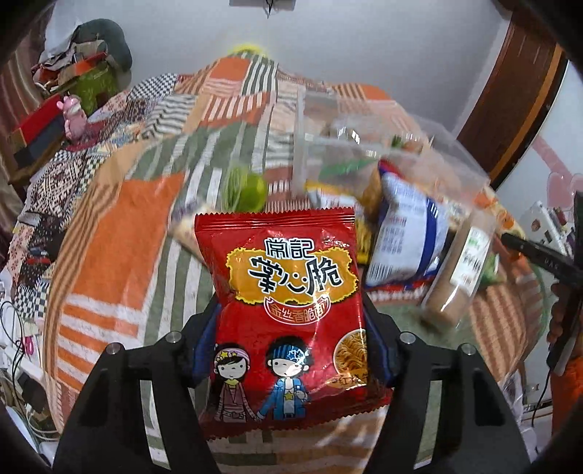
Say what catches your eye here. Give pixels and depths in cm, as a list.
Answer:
- striped blanket (120, 233): 20.2 cm
- red noodle-snack bag (288, 310): 8.6 cm
- blue-and-white packet (405, 237): 15.5 cm

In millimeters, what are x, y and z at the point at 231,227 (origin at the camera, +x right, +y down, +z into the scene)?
(-29, -4, 105)

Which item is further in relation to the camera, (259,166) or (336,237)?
(259,166)

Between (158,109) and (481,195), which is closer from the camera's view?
(481,195)

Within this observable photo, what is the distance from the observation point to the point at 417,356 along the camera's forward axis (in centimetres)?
6.1

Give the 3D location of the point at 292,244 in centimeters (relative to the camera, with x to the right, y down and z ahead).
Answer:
(0.0, 0.4, 10.2)

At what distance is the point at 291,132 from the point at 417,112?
196.3cm

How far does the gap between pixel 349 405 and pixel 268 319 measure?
0.049 metres

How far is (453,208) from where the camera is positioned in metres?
0.203

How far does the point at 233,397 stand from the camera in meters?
0.065

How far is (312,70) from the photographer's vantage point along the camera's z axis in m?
1.289

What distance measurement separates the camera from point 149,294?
0.540ft

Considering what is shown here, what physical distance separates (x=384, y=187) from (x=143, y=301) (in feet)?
0.752

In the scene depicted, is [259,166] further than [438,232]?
Yes

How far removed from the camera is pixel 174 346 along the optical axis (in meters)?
0.067

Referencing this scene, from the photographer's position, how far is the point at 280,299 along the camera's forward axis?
8.8 centimetres

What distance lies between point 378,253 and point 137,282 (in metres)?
0.212

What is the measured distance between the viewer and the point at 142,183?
25.3 centimetres
